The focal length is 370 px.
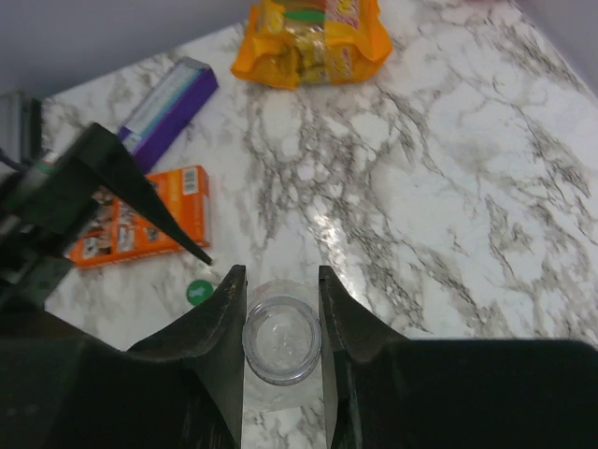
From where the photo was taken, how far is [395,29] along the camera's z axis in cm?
50.8

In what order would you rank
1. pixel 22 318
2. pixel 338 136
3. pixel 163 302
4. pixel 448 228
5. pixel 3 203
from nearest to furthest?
pixel 3 203 → pixel 22 318 → pixel 448 228 → pixel 163 302 → pixel 338 136

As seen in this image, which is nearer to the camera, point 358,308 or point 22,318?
point 358,308

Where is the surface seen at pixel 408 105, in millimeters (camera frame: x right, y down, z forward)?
(135, -153, 461)

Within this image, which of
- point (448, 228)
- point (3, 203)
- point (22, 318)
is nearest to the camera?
point (3, 203)

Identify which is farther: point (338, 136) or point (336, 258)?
point (338, 136)

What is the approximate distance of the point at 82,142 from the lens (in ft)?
0.61

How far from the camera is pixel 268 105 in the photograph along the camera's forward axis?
0.50 meters

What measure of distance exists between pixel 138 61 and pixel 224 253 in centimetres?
38.6

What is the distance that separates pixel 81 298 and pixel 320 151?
1.131 feet

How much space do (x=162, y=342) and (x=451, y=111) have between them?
459mm

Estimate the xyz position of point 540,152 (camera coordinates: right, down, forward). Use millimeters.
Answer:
(270, -83, 410)

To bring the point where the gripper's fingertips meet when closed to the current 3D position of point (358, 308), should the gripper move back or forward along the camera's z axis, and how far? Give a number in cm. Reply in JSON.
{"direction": "back", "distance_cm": 5.1}

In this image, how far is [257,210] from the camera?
444mm

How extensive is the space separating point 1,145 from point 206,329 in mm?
662

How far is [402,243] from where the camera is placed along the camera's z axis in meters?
0.40

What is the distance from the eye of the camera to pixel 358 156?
447 millimetres

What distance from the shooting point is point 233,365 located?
93mm

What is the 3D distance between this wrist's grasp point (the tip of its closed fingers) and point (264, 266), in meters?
0.27

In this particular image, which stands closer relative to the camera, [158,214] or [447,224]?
[158,214]

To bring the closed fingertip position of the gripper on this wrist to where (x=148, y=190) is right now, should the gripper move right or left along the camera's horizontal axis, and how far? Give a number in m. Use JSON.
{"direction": "left", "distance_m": 0.089}

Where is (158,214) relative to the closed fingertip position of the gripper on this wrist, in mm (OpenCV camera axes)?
(-87, -27, 89)

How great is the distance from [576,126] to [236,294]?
0.47 metres

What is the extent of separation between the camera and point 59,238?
235 millimetres

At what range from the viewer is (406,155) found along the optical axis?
0.44 meters

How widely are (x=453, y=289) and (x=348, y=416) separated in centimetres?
34.9

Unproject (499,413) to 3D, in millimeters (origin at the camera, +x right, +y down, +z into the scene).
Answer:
(16, 15, 30)
